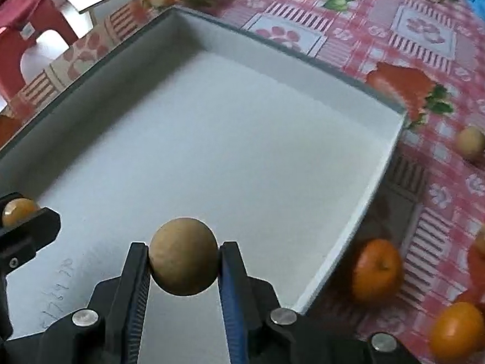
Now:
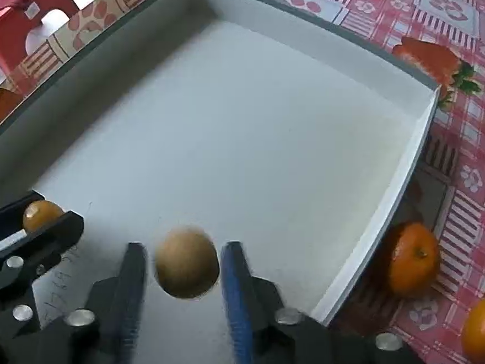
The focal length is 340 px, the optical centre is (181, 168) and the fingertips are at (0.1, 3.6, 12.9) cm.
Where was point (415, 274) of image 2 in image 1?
[379, 285]
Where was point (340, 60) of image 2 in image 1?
[315, 89]
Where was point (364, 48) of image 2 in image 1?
[337, 77]
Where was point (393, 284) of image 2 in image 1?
[357, 294]
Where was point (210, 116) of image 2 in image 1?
[193, 142]
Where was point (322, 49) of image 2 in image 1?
[297, 79]
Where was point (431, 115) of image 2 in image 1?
[400, 139]
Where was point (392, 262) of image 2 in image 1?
[355, 274]
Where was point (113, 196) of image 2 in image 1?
[108, 212]
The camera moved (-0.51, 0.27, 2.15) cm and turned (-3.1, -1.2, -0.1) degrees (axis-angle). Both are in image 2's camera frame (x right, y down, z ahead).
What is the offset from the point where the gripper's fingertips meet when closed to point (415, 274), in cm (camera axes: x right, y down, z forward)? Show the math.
In image 1: (379, 285)
Lens distortion: too large to triangulate
Depth by eye ≈ 12.3 cm
Right of the camera ≈ 10.7 cm
Down from the camera ≈ 4.8 cm
Offset = (right, down, depth) − fingertips = (10.7, 4.8, 12.3) − (0.1, 3.6, 12.9) = (10.6, 1.2, -0.6) cm
If I closed now, would that point be between the fingertips? no
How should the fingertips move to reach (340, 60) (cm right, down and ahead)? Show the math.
In image 1: (315, 89)
Lens distortion: too large to triangulate
Depth by eye ≈ 20.6 cm
Right of the camera ≈ 10.9 cm
Down from the camera ≈ -7.4 cm
Offset = (right, down, depth) − fingertips = (10.9, -7.4, 20.6) − (0.1, 3.6, 12.9) = (10.8, -11.0, 7.7) cm
If I closed now, would that point be between the fingertips? no
